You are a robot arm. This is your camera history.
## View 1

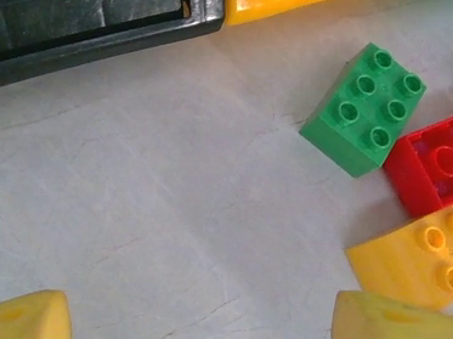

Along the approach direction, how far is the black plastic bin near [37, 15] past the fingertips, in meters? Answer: Close to 0.085 m.
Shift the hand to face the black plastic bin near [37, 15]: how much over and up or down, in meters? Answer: I'd say 0.052 m left and 0.041 m up.
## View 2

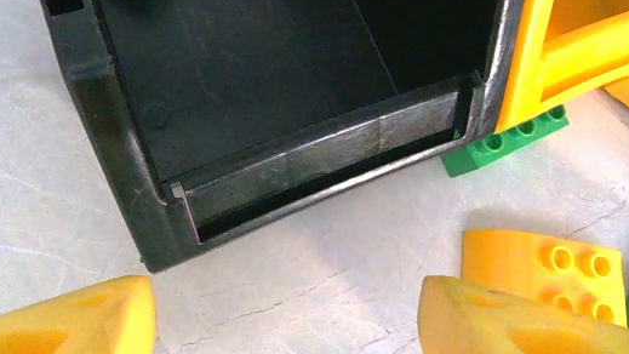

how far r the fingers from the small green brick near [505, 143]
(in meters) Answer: Approximately 0.120 m.
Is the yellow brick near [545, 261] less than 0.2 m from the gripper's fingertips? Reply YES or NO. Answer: YES.
